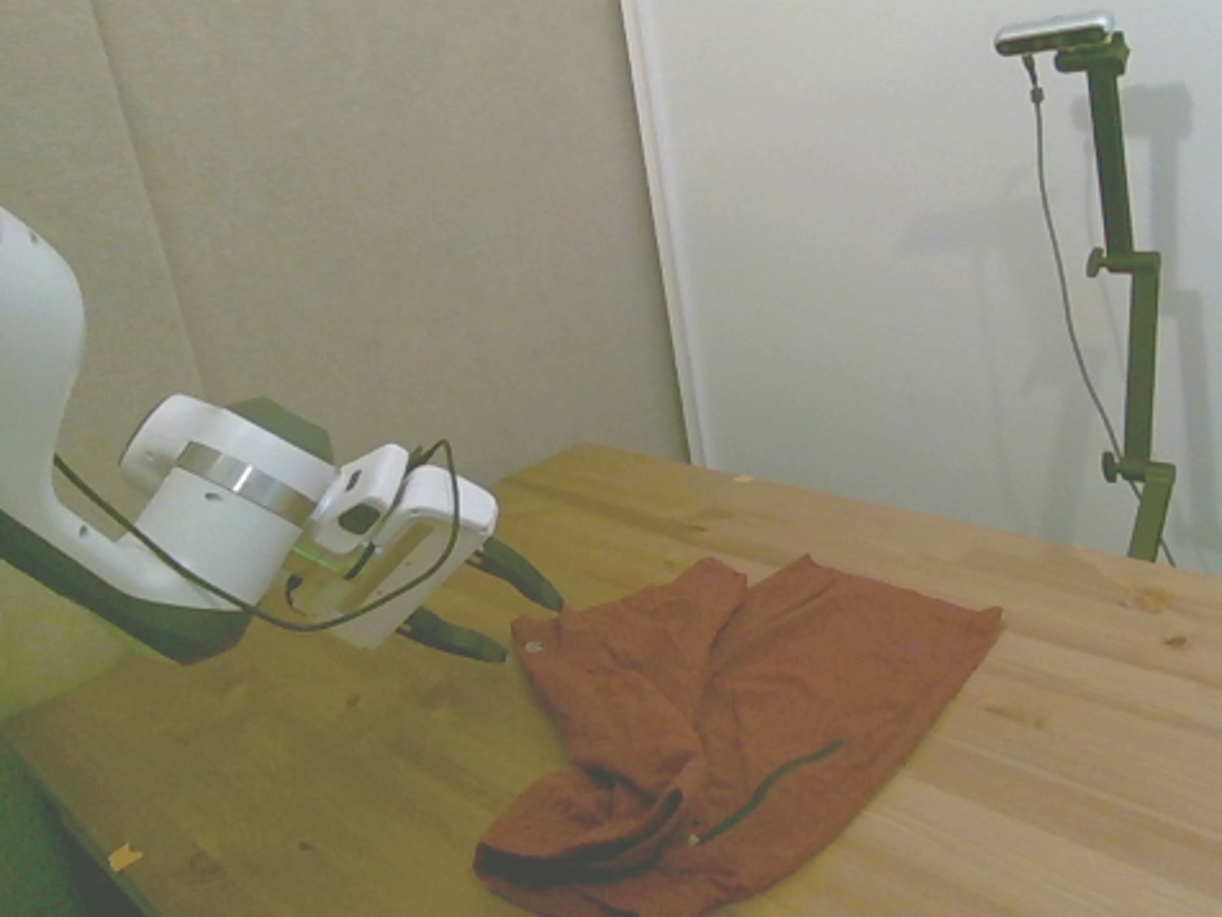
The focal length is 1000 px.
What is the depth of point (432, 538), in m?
0.801
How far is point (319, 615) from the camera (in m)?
0.848
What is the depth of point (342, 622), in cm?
85.4
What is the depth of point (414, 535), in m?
0.802
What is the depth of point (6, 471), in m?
0.527
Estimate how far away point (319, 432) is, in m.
0.717
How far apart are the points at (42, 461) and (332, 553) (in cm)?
26.3
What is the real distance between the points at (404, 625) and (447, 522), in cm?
14.2
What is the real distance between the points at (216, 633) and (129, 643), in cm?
5.0
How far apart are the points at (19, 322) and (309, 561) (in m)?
0.331
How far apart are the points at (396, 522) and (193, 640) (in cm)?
16.9
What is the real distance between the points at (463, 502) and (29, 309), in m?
0.353
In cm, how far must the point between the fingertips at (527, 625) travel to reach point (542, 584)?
5.3
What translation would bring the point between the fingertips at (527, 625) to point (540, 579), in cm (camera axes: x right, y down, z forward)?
1.6, -4.7, -2.4
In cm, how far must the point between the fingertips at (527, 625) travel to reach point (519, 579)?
6.9
